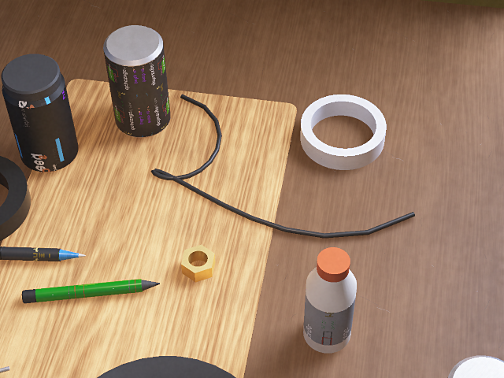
The scene depth at the can at (138, 80) is 108.6cm.
Along the camera's viewing axis, the marker at (36, 253) is 103.8cm out.
The bottle at (329, 302) appears at a camera distance of 90.9cm.
